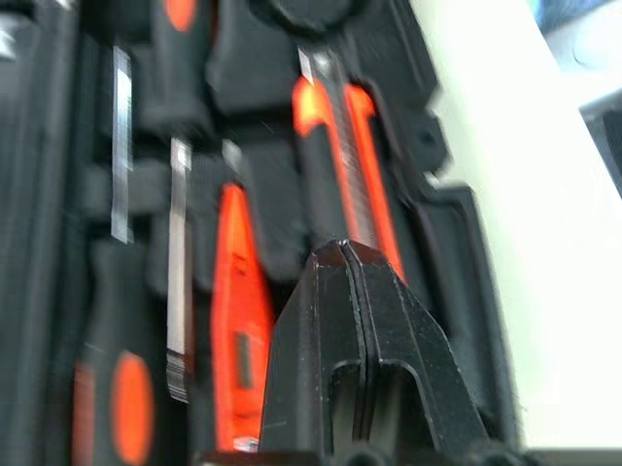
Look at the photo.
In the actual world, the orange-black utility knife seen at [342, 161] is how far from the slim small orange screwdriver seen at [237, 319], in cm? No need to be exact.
Estimated: 6 cm.
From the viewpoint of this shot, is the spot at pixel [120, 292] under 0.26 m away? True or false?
True
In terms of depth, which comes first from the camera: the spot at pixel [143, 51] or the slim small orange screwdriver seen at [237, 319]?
The slim small orange screwdriver seen at [237, 319], it seems.
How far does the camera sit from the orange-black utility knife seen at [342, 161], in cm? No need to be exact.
I'd estimate 13 cm.
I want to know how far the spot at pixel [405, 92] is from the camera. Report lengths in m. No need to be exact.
Depth: 0.14 m.
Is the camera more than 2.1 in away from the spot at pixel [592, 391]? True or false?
True
